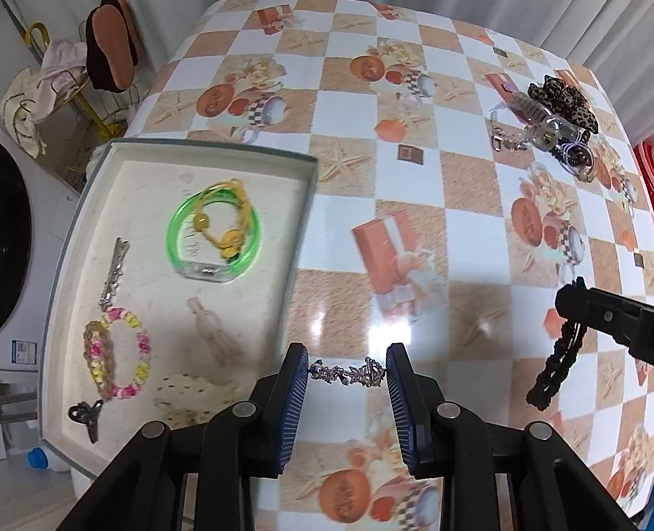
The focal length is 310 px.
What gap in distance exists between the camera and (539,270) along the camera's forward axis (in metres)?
0.249

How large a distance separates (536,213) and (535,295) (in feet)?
0.299

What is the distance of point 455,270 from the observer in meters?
0.246

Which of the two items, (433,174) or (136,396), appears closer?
(136,396)

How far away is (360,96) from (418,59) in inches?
4.81

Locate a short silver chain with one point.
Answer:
(346, 374)

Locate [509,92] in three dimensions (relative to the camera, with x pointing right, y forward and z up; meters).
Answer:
(0.243, 0.318, 0.239)

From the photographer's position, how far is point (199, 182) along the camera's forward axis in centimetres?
25.4

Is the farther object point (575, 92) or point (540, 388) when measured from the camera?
point (575, 92)

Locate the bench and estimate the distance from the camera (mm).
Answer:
[393, 171], 270 mm

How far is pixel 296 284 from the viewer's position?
0.786 ft

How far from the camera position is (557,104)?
277mm

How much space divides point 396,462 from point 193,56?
502mm

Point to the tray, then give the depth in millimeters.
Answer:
(301, 227), 239 millimeters

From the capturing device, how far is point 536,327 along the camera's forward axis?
0.767ft

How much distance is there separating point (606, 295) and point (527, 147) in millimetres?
259

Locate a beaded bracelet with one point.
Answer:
(116, 354)

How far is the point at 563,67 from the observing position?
354 mm

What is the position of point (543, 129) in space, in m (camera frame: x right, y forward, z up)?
(0.252, 0.273, 0.165)

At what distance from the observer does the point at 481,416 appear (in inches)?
8.37

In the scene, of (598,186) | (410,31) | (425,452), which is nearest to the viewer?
(425,452)

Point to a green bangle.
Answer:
(214, 236)
